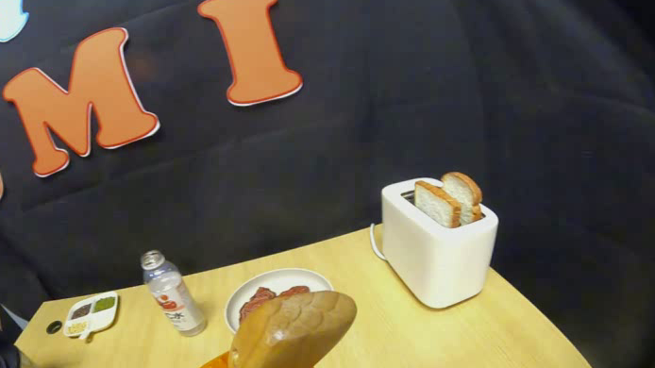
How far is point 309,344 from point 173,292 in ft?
1.386

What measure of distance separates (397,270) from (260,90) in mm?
490

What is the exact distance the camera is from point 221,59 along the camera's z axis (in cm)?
56.0

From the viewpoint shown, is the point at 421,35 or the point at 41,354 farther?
the point at 421,35

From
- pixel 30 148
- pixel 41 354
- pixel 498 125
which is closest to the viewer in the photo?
pixel 41 354

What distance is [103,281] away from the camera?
0.614 m

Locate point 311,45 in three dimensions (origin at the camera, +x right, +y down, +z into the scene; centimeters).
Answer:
(-1.5, -34.6, 60.5)

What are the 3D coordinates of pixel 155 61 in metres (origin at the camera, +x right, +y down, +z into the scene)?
(-0.337, -0.308, 0.513)

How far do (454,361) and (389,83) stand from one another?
640 mm

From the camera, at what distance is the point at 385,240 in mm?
576

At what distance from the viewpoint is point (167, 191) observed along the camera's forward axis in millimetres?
609

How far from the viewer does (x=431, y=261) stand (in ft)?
1.325

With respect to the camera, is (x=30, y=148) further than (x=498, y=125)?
No

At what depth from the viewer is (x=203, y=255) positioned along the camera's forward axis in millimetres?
683

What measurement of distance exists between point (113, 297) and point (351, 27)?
3.008 ft

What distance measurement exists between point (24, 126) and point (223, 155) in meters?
0.518

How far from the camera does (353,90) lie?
663 mm

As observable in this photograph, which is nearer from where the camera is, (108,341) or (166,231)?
(108,341)

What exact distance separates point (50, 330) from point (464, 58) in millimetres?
1343

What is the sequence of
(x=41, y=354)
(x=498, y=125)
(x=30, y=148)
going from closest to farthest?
1. (x=41, y=354)
2. (x=30, y=148)
3. (x=498, y=125)

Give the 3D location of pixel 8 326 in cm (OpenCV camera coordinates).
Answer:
(-99.8, 51.1, 43.5)

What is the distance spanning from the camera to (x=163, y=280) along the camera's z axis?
39.6 cm

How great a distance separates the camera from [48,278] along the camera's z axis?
54.9cm
